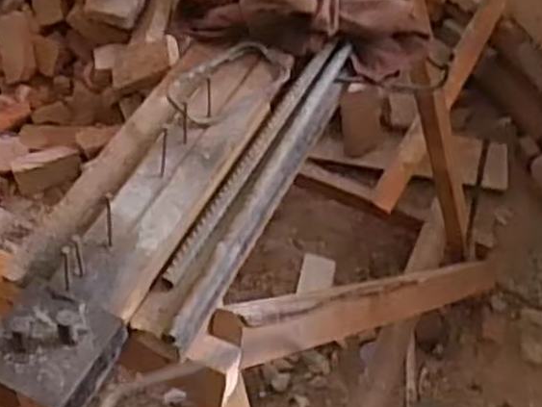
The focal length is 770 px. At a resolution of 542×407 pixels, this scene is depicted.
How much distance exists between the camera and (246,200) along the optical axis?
0.813 metres

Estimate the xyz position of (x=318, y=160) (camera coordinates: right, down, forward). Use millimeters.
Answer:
(111, -102, 1814)

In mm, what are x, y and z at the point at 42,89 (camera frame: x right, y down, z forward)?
(-606, -304, 2024)

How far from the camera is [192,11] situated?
3.279 feet

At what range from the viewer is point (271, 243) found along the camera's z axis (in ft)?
5.818

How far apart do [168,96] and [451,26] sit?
130.7cm

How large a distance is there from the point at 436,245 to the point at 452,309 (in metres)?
0.222

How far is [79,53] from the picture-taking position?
6.682 feet

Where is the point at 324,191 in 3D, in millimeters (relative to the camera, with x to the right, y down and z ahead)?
(130, -28, 1862)

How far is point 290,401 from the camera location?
1583mm

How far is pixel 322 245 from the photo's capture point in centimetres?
186.0

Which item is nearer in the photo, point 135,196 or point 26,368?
point 26,368

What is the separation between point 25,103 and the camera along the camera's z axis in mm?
1990

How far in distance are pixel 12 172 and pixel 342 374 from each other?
2.987 ft

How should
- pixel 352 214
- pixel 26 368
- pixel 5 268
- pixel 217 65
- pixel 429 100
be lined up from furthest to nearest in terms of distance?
1. pixel 352 214
2. pixel 429 100
3. pixel 217 65
4. pixel 5 268
5. pixel 26 368

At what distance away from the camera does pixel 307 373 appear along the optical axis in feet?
5.300

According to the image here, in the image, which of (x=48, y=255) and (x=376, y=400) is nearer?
(x=48, y=255)

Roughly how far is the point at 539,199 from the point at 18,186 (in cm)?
125.8

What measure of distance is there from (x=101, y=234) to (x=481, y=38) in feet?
4.727

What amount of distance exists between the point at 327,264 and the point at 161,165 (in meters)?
1.009

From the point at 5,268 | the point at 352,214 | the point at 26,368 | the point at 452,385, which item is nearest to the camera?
the point at 26,368

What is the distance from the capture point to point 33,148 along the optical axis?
6.223 ft

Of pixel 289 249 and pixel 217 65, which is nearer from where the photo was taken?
pixel 217 65
